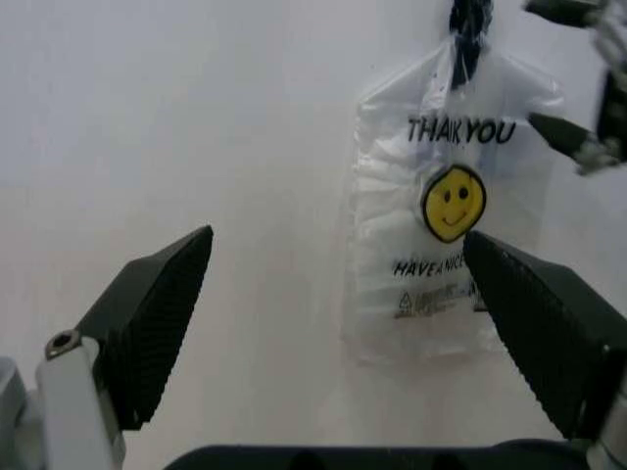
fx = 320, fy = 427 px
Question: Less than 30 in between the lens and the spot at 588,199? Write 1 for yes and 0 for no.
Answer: 1

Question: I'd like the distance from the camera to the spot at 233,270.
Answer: About 0.49 m

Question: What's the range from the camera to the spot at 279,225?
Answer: About 0.48 m

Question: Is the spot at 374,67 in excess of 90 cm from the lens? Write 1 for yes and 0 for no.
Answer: 0

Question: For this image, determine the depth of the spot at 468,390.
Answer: About 0.56 m

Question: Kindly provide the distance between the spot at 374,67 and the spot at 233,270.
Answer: About 0.30 m

